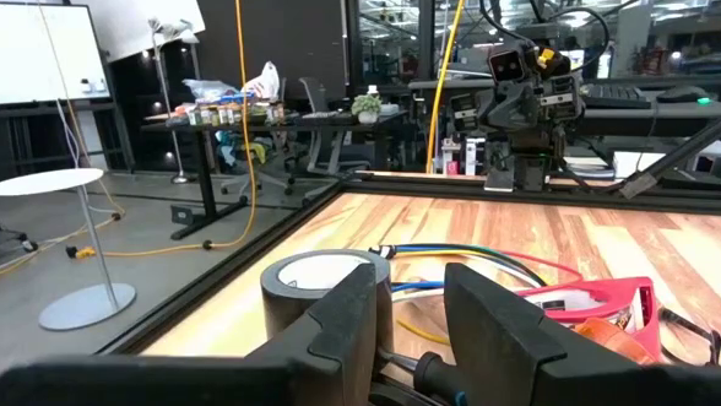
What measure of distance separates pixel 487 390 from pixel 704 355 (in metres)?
0.386

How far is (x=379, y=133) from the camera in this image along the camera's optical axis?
7.616 ft

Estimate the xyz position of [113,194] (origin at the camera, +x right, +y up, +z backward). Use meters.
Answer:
(-2.448, 0.084, -3.937)

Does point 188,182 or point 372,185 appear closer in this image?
point 372,185

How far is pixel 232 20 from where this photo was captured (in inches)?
147.68

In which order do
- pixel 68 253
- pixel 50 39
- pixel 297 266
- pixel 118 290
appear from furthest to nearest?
pixel 50 39
pixel 68 253
pixel 118 290
pixel 297 266

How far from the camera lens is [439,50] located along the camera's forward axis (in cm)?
119.7

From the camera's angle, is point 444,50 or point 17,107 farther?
point 17,107

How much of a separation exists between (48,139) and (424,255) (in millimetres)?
4920

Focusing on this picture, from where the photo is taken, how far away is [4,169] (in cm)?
373.0

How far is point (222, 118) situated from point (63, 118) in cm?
267.4

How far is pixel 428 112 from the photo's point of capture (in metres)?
1.199

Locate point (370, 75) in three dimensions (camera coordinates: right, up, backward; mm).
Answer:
(99, 1190, -3737)

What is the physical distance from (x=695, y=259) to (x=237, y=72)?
156.90 inches

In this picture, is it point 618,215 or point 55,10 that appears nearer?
point 618,215

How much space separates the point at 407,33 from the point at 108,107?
3.304 m

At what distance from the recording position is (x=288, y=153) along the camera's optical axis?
377.1 centimetres

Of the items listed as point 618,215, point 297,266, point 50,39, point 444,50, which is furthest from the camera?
point 50,39

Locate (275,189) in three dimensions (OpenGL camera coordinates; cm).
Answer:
(-82.0, 12.9, -385.0)

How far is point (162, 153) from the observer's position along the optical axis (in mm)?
4561

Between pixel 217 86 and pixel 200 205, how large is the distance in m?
1.107

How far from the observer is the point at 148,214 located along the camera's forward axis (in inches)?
130.44

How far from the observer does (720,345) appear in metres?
0.330
